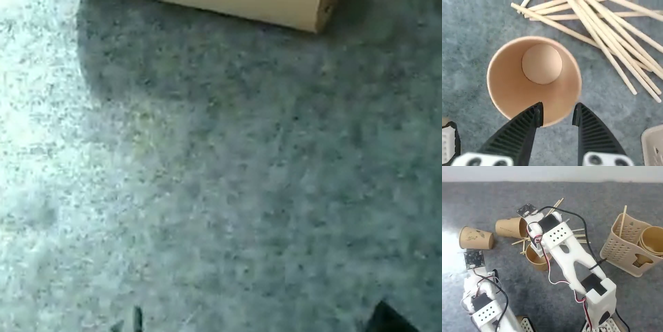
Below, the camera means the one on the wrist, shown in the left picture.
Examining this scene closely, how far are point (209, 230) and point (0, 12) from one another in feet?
0.348

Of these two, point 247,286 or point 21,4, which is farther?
point 21,4

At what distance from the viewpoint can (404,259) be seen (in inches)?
5.82

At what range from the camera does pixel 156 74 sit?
0.181 meters

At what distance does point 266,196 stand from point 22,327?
0.253 ft

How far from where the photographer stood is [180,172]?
6.67 inches

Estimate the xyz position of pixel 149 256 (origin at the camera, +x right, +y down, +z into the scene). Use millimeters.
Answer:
(-19, 24, 165)

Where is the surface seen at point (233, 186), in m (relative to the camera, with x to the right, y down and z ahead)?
(0.003, 0.005, 0.162)

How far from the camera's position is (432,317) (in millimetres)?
143

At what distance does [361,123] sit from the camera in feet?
0.523

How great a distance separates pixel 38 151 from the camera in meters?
0.186

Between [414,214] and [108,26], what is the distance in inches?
4.19

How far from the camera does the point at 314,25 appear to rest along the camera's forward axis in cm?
16.0

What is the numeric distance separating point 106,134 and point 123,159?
1.0 cm

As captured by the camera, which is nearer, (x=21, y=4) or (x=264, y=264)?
(x=264, y=264)

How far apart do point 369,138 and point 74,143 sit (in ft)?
0.278

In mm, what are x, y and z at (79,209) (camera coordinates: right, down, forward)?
(-40, 12, 176)

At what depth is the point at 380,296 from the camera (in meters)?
0.147

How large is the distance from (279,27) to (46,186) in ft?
0.264

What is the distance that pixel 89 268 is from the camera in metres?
0.169
